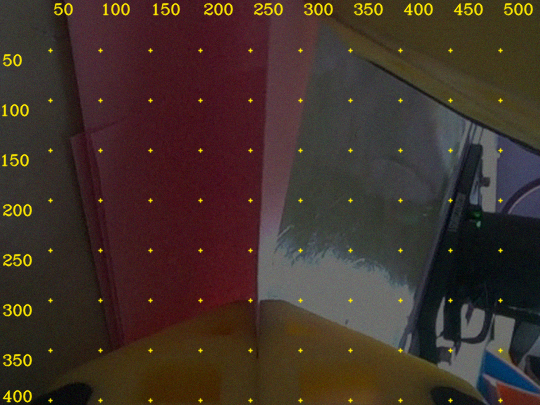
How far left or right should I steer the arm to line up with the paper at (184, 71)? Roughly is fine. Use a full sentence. Laterally, the paper at (184, 71) lies away from the gripper tips by 11 millimetres left.
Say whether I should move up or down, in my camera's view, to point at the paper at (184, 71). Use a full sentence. In this camera frame, the fingers aim at the paper at (184, 71) once they move up.
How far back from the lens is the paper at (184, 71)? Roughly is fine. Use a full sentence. From where the picture was taken, the paper at (184, 71) is about 77 millimetres away.
